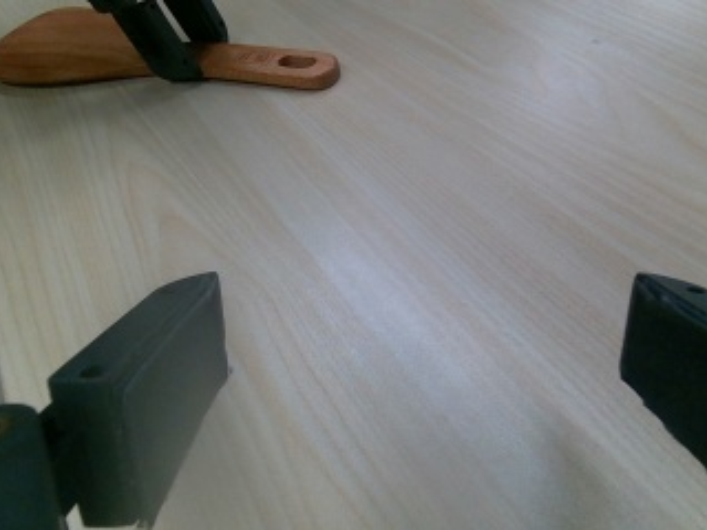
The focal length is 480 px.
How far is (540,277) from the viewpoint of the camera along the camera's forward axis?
0.504 ft

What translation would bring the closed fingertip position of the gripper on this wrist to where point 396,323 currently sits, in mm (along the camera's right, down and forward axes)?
(-2, 12, 41)

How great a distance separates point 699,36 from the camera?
21.1 centimetres

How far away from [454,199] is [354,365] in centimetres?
7.4

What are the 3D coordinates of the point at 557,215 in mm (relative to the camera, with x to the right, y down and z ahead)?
(73, -18, 167)

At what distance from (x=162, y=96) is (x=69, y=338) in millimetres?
139

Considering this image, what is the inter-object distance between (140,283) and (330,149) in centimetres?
9.2

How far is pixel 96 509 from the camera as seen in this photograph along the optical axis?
0.220 feet

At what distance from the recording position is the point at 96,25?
0.913 feet

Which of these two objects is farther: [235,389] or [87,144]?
[87,144]

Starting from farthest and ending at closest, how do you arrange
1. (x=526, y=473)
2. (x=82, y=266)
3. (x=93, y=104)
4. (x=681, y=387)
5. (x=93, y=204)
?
1. (x=93, y=104)
2. (x=93, y=204)
3. (x=82, y=266)
4. (x=526, y=473)
5. (x=681, y=387)

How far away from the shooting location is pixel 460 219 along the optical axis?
0.566 ft

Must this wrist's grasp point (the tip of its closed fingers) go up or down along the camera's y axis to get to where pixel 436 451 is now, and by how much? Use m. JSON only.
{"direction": "down", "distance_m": 0.044}

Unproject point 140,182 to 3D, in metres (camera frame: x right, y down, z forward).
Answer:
(-0.092, -0.036, 0.214)

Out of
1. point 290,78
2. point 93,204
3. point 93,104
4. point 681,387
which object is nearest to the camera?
point 681,387

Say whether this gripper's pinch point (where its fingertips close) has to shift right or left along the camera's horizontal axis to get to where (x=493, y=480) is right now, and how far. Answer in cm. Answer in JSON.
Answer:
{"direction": "right", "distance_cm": 2.1}

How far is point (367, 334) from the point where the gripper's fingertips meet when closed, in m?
0.045

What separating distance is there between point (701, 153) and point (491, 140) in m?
0.078

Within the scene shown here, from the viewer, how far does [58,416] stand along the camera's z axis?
0.212 ft

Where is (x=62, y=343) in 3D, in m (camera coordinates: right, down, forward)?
(-0.099, 0.027, 0.169)

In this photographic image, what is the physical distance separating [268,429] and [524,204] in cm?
11.6

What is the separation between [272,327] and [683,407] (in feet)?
0.379

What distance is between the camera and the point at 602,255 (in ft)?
0.506

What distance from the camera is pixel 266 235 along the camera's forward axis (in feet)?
0.602

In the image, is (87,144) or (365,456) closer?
(365,456)

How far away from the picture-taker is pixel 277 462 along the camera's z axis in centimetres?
13.3
